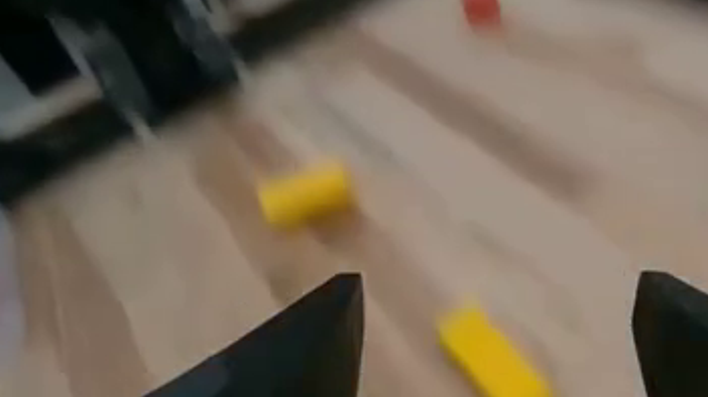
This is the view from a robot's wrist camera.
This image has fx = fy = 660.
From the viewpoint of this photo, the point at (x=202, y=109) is 66.1 cm away.
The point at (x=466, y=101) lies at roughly 52.0 cm from the camera.
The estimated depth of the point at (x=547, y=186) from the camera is 42.2 cm.
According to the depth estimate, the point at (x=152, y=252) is 52.3 cm from the camera.
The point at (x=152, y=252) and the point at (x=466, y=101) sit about 27.2 cm from each other.
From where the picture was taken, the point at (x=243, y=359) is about 7.5 cm away.
